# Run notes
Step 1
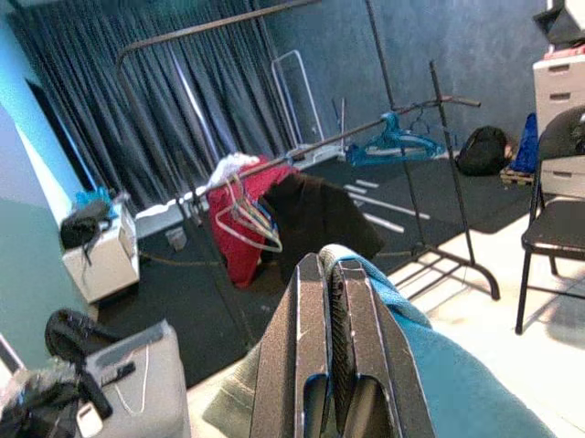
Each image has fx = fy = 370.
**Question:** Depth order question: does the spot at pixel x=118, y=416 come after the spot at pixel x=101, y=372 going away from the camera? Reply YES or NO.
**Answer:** NO

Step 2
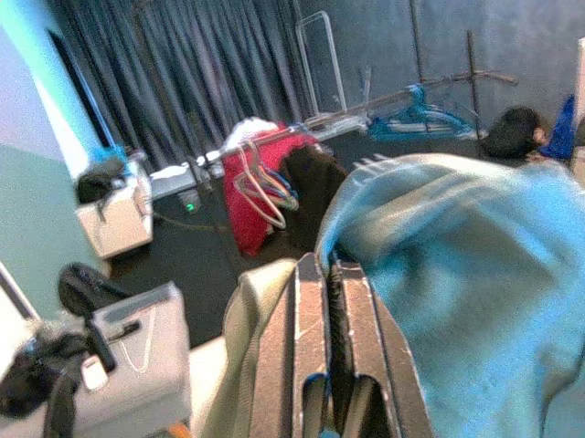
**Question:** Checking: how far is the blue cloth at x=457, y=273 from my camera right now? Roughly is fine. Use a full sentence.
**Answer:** Measured from the camera, the blue cloth at x=457, y=273 is 11 centimeters away.

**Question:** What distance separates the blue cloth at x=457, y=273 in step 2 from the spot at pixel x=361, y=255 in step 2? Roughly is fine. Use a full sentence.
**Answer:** The blue cloth at x=457, y=273 in step 2 and the spot at pixel x=361, y=255 in step 2 sit about 3 centimeters from each other.

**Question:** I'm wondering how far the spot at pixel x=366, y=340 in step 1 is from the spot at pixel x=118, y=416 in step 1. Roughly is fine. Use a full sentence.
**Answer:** As the crow flies, the spot at pixel x=118, y=416 in step 1 to the spot at pixel x=366, y=340 in step 1 is 112 centimeters.

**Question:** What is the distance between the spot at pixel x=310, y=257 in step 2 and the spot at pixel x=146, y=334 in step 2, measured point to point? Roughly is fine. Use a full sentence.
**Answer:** The distance from the spot at pixel x=310, y=257 in step 2 to the spot at pixel x=146, y=334 in step 2 is 114 centimeters.

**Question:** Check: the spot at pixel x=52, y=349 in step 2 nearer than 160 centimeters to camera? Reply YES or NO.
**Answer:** YES

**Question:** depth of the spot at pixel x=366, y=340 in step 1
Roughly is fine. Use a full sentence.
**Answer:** The depth of the spot at pixel x=366, y=340 in step 1 is 7 centimeters.

